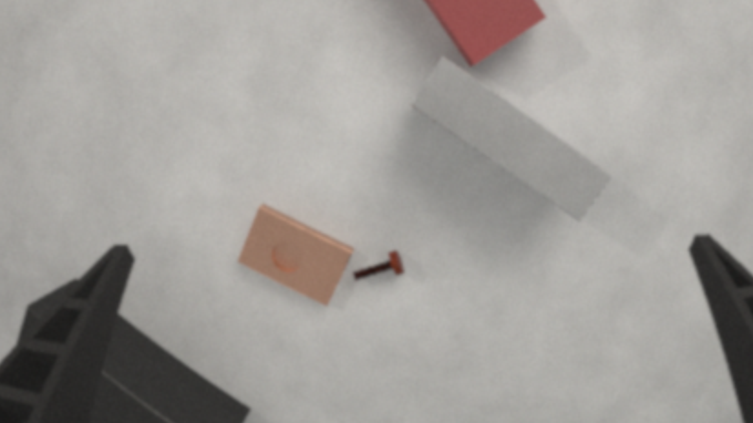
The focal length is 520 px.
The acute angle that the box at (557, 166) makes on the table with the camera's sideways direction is 33 degrees.
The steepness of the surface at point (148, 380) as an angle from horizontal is 90 degrees.
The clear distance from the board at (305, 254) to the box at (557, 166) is 0.088 meters.
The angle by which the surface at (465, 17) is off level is 0 degrees.
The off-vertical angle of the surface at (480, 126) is 90 degrees.
